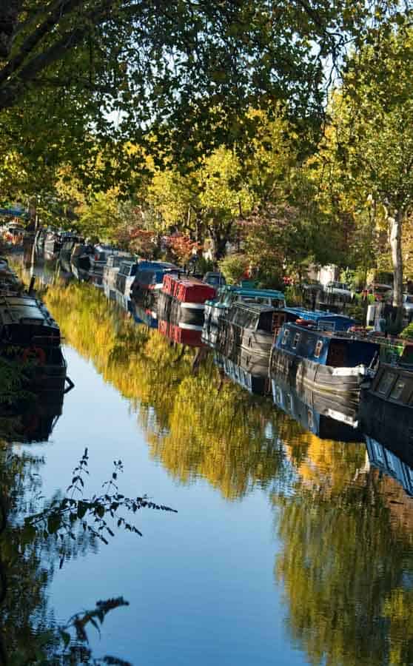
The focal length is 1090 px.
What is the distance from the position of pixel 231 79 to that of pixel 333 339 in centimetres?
2158

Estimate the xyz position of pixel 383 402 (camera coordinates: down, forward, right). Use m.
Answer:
(1.90, 29.94, 4.87)

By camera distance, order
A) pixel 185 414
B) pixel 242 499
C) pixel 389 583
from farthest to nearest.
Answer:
pixel 185 414, pixel 242 499, pixel 389 583

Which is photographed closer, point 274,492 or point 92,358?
point 274,492

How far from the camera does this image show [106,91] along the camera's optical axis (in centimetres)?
1648

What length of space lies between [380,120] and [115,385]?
22.3 m

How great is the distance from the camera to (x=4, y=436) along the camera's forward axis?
1822 centimetres

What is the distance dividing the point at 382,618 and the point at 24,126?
11102 mm

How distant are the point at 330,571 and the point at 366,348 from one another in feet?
64.4

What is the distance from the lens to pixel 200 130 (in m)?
16.4

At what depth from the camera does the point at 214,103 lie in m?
15.3

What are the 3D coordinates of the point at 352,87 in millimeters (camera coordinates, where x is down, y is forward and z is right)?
(-3421, 15195, 2038)

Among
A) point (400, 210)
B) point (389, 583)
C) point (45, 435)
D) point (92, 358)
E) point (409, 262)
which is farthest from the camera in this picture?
point (409, 262)

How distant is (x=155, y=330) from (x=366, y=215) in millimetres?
20011

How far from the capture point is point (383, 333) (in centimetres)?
4272

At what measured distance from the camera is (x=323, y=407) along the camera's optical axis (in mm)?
34594

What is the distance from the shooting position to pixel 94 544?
17.0m

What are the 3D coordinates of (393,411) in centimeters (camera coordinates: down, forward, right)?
(211, 2916, 500)

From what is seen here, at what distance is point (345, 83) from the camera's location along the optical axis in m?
13.7

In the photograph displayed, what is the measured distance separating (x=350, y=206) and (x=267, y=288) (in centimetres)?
1057

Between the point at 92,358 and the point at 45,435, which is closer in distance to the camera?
the point at 45,435

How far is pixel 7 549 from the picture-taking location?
1017 centimetres

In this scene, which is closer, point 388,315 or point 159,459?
point 159,459
